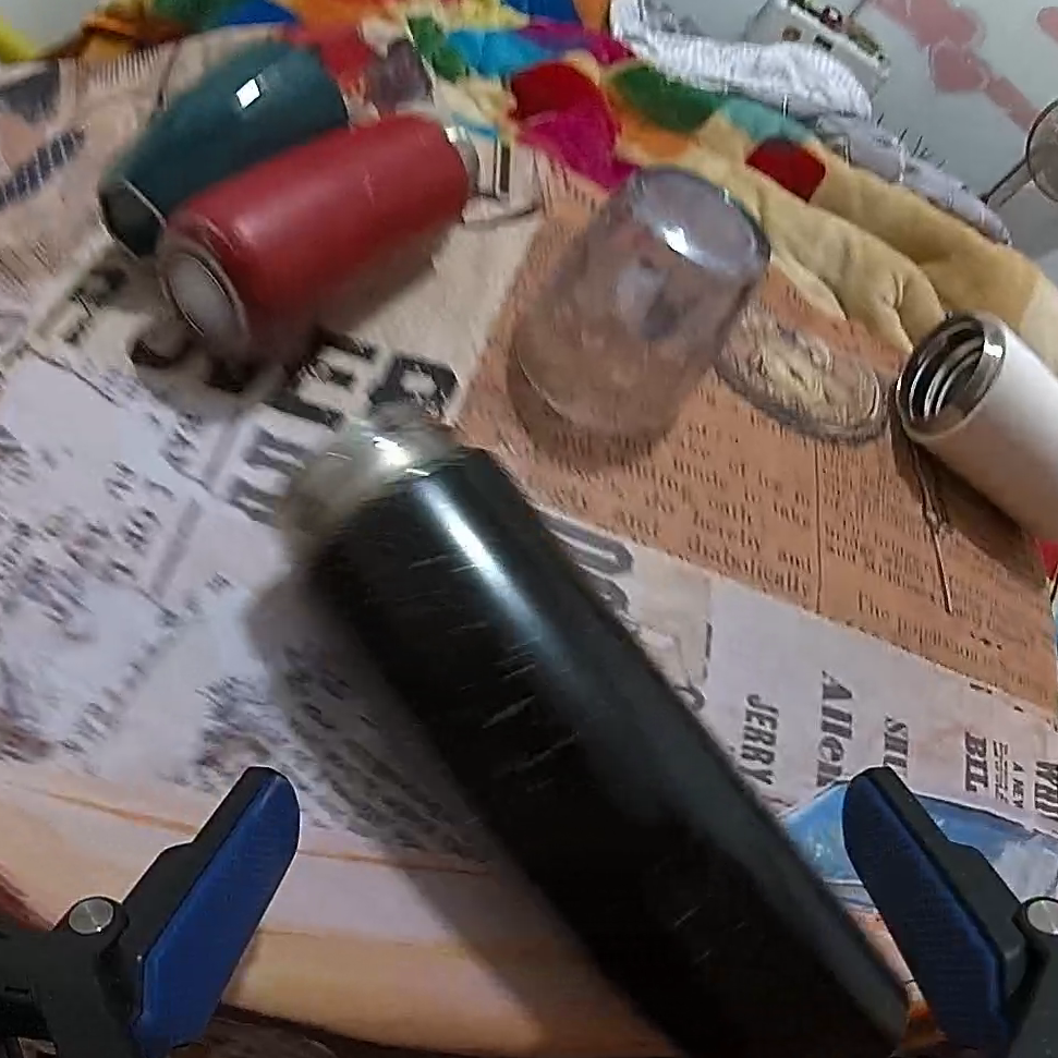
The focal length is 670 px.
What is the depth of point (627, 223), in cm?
18.6
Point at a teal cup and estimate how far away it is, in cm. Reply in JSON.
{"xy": [233, 131], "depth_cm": 16.9}
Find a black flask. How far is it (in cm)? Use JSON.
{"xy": [571, 736], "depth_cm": 13.7}
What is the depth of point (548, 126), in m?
0.449
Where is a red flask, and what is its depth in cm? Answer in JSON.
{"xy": [320, 213], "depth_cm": 17.6}
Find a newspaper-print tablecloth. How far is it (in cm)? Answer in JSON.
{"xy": [843, 561], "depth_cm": 27.0}
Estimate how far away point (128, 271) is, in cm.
19.6
